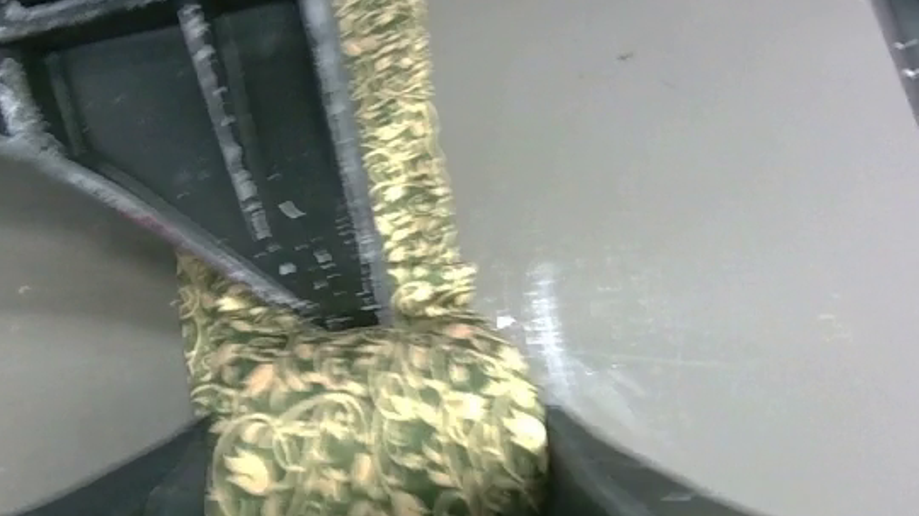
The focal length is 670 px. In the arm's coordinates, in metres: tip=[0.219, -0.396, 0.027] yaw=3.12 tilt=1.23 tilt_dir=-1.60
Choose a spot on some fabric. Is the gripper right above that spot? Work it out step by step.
Fabric: pixel (383, 452)
Spot straight below the gripper: (387, 403)
Gap right in the picture ≈ -0.001 m
Gap up in the picture ≈ -0.017 m
Picture right, in the arm's axes = (cos(yaw), sin(yaw)) = (cos(3.12), sin(3.12)) = (-1.000, 0.022)
Picture up, in the arm's axes = (-sin(yaw), cos(yaw)) = (-0.022, -1.000)
Move = gap right * picture right + gap up * picture up = -0.001 * (-1.000, 0.022) + (-0.017) * (-0.022, -1.000) = (0.001, 0.017) m
New position = tip + move = (0.219, -0.396) + (0.001, 0.017) = (0.220, -0.379) m
Distance to move = sqrt(0.001^2 + 0.017^2) = 0.017 m
Lined up (within 0.02 m)? 0.017 < 0.02, so yes
